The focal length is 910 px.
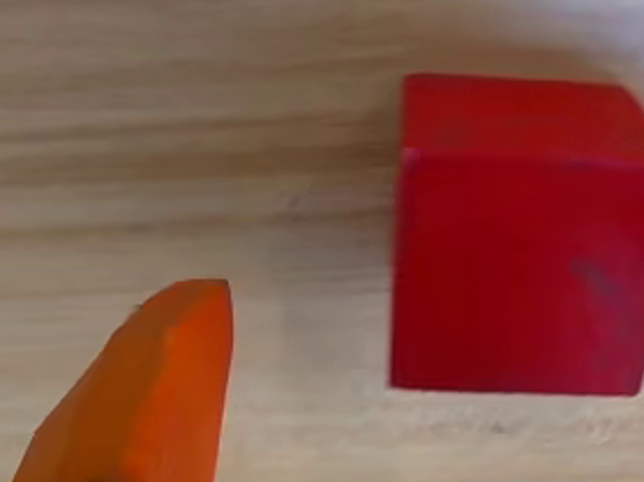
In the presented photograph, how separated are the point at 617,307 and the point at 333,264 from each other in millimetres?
62

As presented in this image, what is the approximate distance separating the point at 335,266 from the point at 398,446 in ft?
0.149

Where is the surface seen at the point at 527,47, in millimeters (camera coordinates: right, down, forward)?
(36, -34, 156)

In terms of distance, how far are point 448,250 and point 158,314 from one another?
4.1cm

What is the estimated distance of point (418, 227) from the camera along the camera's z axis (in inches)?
5.07

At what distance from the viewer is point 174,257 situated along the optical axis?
0.590 ft

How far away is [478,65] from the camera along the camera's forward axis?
158 mm

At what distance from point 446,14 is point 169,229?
0.066 metres

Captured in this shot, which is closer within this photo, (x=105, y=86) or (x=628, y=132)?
(x=628, y=132)

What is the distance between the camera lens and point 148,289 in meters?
0.183

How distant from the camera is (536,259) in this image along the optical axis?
0.423ft

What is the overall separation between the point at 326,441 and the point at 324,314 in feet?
0.104

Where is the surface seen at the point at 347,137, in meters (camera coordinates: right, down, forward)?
(0.005, -0.019, 0.166)

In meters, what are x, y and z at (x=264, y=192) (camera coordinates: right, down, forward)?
(-0.010, -0.009, 0.172)

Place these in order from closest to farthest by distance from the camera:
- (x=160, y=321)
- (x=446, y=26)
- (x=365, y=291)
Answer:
(x=160, y=321)
(x=446, y=26)
(x=365, y=291)

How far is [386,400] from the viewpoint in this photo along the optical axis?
19.0 cm

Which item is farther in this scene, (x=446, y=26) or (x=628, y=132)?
(x=446, y=26)

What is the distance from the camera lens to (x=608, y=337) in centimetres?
13.3

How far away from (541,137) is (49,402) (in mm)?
121

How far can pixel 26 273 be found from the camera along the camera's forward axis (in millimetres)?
184

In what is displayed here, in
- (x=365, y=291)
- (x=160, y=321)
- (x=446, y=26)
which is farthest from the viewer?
(x=365, y=291)

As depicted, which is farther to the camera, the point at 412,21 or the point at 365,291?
the point at 365,291

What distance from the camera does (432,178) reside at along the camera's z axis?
12.5 centimetres
